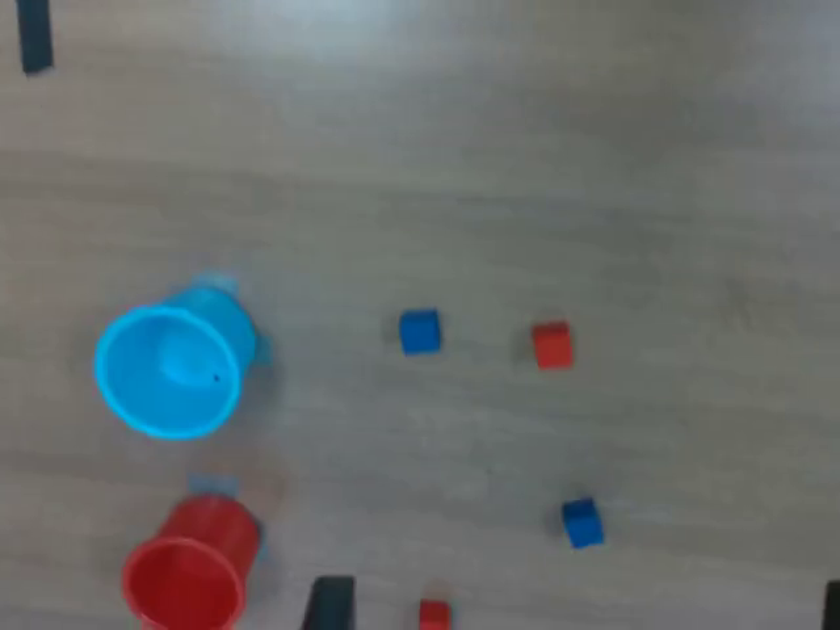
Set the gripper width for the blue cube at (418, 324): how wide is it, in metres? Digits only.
0.029

